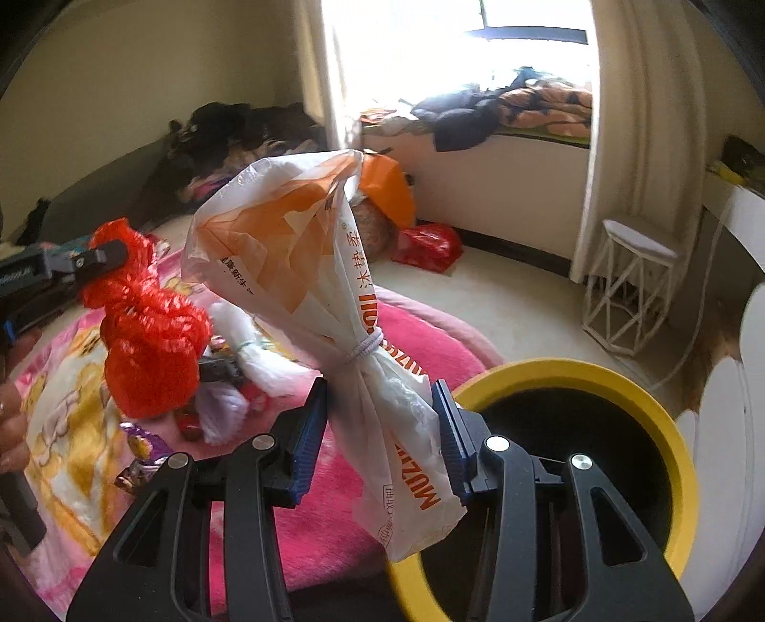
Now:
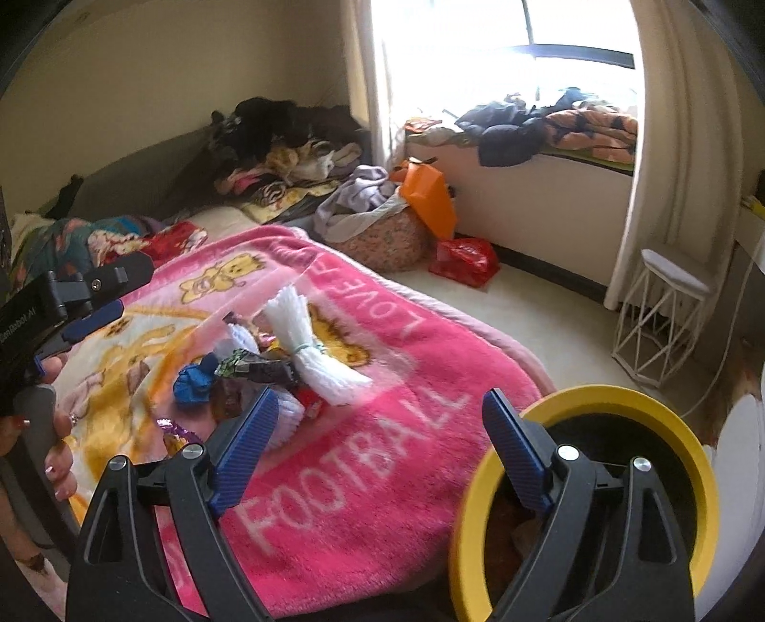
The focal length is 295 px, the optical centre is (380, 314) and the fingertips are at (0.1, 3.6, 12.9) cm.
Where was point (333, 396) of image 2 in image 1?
[270, 389]
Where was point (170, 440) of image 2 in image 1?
[134, 442]
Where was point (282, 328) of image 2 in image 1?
[225, 329]
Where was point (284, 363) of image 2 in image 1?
[227, 362]
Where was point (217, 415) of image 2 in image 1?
[177, 416]
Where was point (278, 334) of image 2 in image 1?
[224, 335]
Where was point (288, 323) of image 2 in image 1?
[230, 323]
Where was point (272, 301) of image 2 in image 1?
[216, 304]
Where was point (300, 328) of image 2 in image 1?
[242, 327]
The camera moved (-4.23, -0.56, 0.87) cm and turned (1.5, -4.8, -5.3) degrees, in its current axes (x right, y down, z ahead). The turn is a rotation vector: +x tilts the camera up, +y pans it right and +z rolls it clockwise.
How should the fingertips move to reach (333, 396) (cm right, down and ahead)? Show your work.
Same point in image 1: (270, 389)
Lens distortion: too large to triangulate
Depth ≈ 24.6 cm
Right of the camera ≈ -4.0 cm
Down from the camera ≈ 7.1 cm
From the fingertips = (right, down, depth) - fingertips = (-4.0, 7.1, 24.6) - (0.1, 3.6, 12.9) = (-4.1, 3.5, 11.7) cm
Would the fingertips close on that exact spot? no
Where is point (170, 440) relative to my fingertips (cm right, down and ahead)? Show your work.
Same point in image 1: (134, 442)
Lens distortion: too large to triangulate
Depth ≈ 17.9 cm
Right of the camera ≈ -17.3 cm
Down from the camera ≈ 10.4 cm
From the fingertips = (right, down, depth) - fingertips = (-17.3, 10.4, 17.9) - (0.1, 3.6, 12.9) = (-17.4, 6.8, 5.0) cm
Would the fingertips close on that exact spot? no
